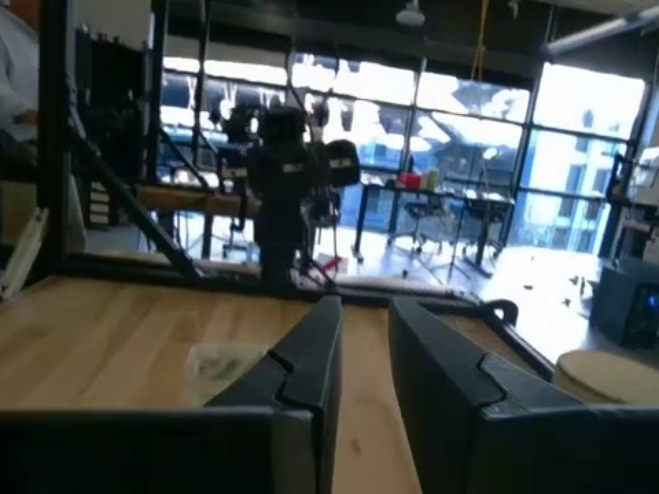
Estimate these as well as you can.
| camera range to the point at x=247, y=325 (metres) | 0.6 |
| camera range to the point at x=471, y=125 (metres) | 4.6 |
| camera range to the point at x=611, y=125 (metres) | 4.6 |
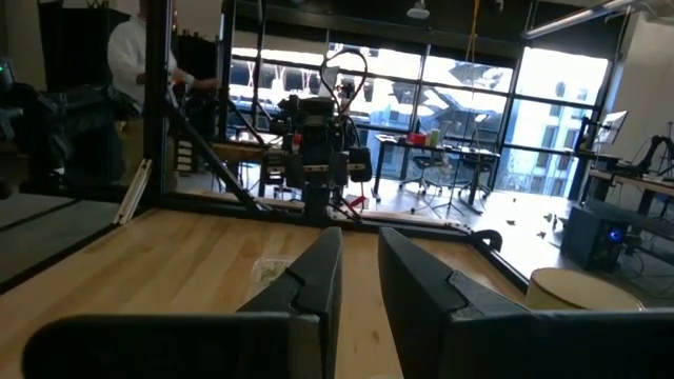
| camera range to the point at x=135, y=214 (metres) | 0.7 |
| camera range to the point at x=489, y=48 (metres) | 4.4 |
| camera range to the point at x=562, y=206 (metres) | 4.4 |
